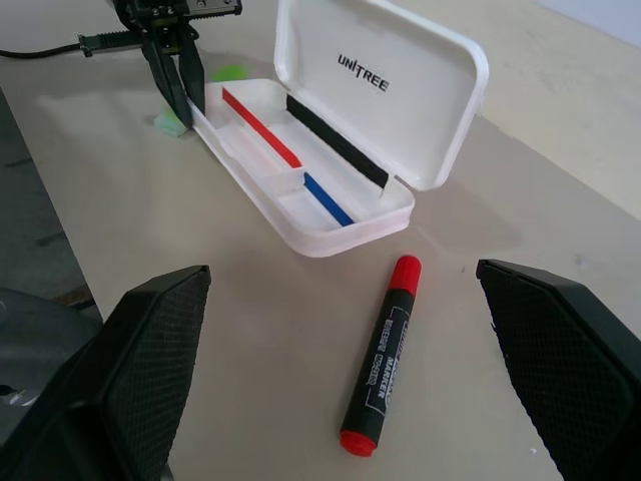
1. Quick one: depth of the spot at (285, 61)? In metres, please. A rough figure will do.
About 0.34 m from the camera.
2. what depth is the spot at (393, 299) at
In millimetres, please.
Estimated at 233 mm.
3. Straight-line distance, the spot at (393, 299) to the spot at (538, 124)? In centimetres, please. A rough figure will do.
It's about 30 cm.
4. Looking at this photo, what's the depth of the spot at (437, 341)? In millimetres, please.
Estimated at 238 mm.
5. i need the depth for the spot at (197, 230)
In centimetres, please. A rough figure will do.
It's 27 cm away.
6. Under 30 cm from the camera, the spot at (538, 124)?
Nope
